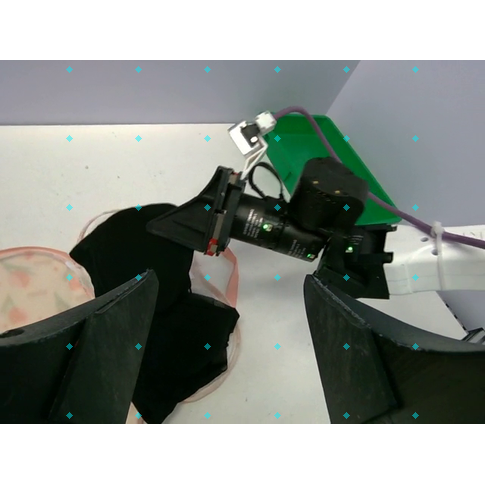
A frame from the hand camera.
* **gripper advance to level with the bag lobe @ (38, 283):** 5.3 inches
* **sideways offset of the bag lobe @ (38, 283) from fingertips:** left 11.1 inches
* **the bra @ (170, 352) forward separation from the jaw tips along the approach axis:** 2.4 inches
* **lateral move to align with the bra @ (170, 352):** left 3.6 inches
